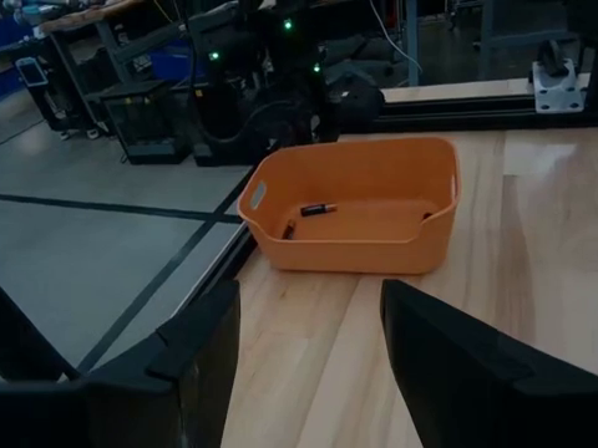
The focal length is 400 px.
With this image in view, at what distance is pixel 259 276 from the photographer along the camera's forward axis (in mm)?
426

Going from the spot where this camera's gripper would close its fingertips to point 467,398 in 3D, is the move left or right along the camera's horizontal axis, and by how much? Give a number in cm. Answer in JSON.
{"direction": "right", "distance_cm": 2.6}

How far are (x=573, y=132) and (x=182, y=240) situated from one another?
1783mm

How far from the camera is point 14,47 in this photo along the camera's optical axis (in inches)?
132.53

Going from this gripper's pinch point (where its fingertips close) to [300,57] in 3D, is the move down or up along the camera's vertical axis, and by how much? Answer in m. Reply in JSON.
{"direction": "up", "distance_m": 0.203}

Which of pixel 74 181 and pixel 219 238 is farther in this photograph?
pixel 74 181

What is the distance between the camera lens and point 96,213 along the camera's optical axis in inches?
96.78

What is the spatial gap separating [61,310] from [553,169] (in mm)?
1949

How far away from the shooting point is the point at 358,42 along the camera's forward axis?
350.0cm

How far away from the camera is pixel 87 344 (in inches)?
61.77

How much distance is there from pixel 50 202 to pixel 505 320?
3111 millimetres

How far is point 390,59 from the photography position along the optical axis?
133.19 inches

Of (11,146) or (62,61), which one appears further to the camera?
(11,146)

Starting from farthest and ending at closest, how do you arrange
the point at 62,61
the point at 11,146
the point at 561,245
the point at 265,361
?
the point at 11,146 → the point at 62,61 → the point at 561,245 → the point at 265,361

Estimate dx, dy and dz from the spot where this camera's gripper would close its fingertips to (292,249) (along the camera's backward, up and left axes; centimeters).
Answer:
(-28.0, -0.5, 1.0)

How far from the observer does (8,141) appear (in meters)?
4.241

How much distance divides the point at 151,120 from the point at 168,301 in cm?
161.8

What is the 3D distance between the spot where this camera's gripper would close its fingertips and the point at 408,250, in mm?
264

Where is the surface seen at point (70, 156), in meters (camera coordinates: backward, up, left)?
(-3.420, 0.602, 2.025)

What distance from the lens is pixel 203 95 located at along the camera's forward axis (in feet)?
7.959

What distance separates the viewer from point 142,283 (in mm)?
1815

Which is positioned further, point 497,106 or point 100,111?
point 100,111

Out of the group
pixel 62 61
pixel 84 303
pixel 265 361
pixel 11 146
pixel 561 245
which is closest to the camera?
pixel 265 361

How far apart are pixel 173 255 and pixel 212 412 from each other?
77.20 inches

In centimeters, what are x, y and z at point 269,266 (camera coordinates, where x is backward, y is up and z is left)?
(-43.2, -4.6, 3.2)

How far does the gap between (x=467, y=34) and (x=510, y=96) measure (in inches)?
137.34

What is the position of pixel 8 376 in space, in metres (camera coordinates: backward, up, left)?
(-1.065, -0.430, 0.819)
